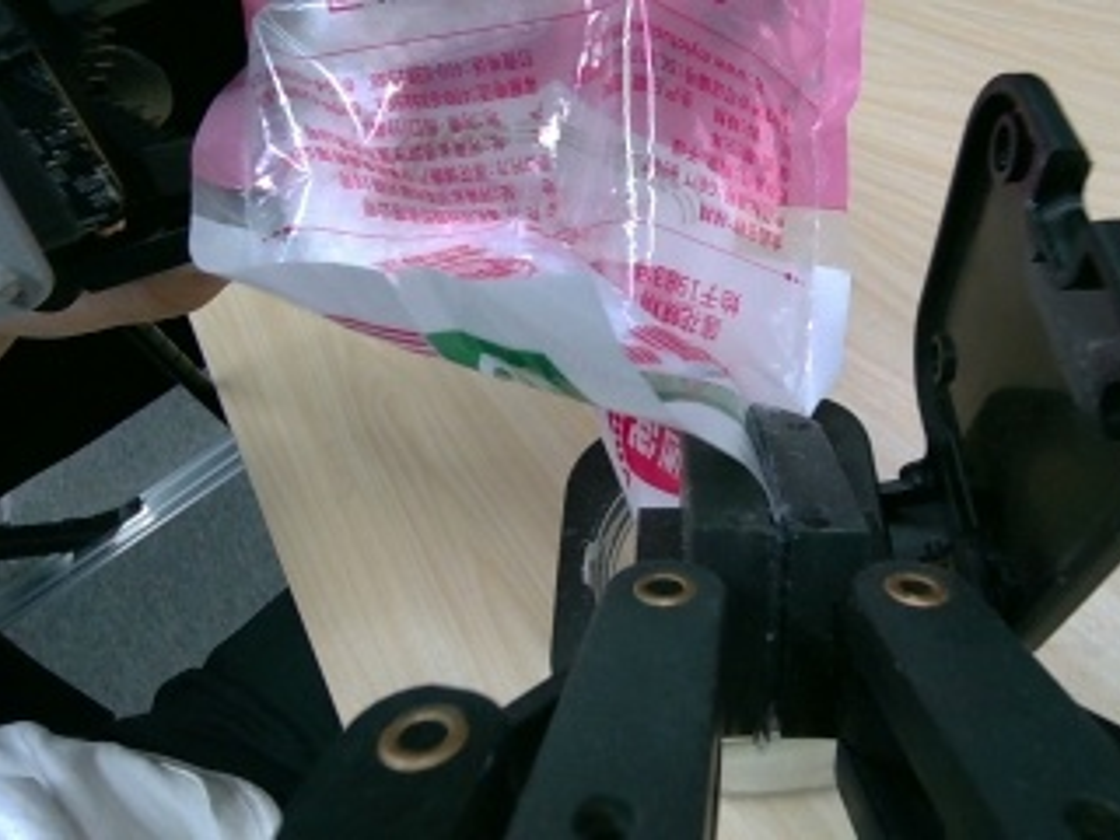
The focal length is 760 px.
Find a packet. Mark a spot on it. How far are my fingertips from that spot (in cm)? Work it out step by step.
Where the fingertips would meet: at (738, 463), depth ~ 11.2 cm
Packet: at (523, 180), depth ~ 14.0 cm
Ahead = object depth - fingertip depth = 14.0 - 11.2 = 2.8 cm
Right of the fingertips ~ -3.7 cm
Down from the fingertips ~ -5.1 cm
Distance = sqrt(ahead**2 + right**2 + down**2) = sqrt(2.8**2 + (-3.7)**2 + (-5.1)**2) = 6.9 cm
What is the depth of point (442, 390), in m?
0.339
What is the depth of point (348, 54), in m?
0.141
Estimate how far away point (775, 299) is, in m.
0.139
